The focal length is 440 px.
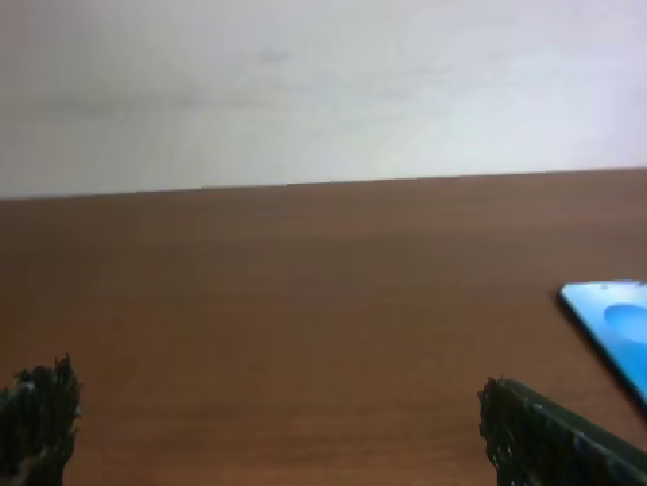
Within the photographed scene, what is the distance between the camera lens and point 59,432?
8.6 cm

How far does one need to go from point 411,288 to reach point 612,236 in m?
0.23

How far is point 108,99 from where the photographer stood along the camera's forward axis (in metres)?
0.56

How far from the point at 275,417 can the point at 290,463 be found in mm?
35

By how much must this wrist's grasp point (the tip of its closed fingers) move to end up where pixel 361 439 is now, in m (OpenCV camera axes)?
(0.032, 0.089, 0.180)

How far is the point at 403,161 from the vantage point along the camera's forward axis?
0.62 metres

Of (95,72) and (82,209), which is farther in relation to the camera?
(82,209)

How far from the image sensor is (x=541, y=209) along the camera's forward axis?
53.2cm

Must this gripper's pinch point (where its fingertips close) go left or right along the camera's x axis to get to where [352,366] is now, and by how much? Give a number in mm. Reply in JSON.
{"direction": "right", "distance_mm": 30}

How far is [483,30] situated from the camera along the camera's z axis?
536mm

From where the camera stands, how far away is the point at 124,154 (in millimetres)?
603

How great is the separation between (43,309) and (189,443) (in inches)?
8.98

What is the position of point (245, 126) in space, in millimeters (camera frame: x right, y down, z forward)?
(-106, -158, 589)

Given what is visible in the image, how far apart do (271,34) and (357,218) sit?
0.814ft

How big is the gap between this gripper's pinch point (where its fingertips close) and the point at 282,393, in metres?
0.23

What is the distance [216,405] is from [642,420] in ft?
0.89

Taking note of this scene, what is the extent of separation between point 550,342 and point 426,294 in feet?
0.33

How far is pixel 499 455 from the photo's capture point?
93mm

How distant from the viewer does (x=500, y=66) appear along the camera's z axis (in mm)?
558

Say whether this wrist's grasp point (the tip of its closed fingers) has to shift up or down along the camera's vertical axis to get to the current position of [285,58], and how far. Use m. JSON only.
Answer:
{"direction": "up", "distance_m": 0.265}

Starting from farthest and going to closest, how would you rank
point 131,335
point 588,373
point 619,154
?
1. point 619,154
2. point 131,335
3. point 588,373

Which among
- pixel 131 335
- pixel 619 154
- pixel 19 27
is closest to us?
pixel 131 335

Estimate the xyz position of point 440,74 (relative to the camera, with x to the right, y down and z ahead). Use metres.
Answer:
(0.145, -0.210, 0.561)

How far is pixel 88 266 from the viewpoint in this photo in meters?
0.46

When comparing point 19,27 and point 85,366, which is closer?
point 85,366

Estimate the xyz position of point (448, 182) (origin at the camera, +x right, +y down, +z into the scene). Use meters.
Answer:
(0.167, -0.081, 0.609)
